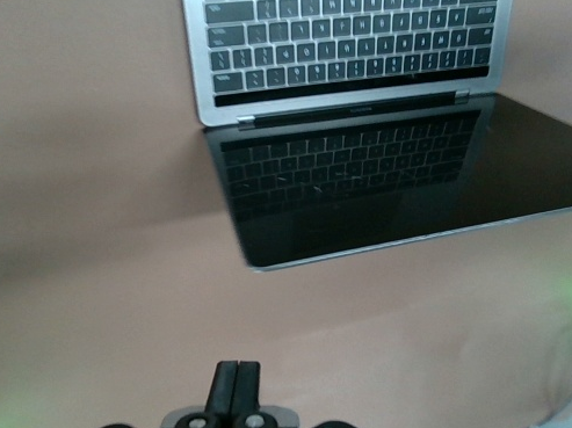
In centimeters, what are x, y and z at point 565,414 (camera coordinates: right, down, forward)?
(47.8, 34.4, 78.2)

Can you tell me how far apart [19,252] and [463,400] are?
63.6 cm

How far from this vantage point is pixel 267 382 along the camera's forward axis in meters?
0.56

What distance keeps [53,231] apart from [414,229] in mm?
321

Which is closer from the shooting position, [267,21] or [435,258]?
[267,21]

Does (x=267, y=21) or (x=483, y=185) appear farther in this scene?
(x=267, y=21)

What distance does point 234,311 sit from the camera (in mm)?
496

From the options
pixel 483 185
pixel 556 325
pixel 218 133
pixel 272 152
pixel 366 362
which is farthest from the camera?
pixel 556 325

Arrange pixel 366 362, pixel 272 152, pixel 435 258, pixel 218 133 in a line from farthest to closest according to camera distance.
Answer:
pixel 366 362
pixel 435 258
pixel 218 133
pixel 272 152

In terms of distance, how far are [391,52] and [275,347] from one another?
0.35 metres

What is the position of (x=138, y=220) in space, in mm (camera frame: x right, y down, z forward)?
(-140, 7, 420)

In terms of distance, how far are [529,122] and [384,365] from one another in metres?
0.36

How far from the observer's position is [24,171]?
0.37 metres

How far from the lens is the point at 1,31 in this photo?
328mm

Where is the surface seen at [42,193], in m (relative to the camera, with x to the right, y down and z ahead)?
(-0.214, -0.018, 0.385)

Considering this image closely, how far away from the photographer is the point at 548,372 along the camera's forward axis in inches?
28.08

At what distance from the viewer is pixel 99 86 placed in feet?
1.19

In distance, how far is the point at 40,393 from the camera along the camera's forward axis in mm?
472

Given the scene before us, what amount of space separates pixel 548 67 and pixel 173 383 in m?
0.54

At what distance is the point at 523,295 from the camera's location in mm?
618

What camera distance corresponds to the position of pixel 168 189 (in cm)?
41.6

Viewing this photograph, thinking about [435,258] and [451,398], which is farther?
[451,398]

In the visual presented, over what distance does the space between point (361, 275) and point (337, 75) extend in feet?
0.76
